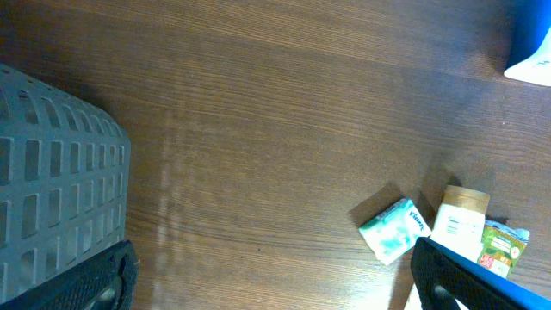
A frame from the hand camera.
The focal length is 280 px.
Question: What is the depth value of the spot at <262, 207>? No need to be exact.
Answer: Roughly 37 centimetres.

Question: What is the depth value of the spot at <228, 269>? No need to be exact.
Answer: Roughly 37 centimetres.

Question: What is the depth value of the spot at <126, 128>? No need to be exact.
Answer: Roughly 37 centimetres.

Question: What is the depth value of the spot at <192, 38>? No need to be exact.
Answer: Roughly 37 centimetres.

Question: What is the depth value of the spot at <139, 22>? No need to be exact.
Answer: Roughly 37 centimetres.

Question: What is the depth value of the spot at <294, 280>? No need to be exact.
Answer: Roughly 38 centimetres.

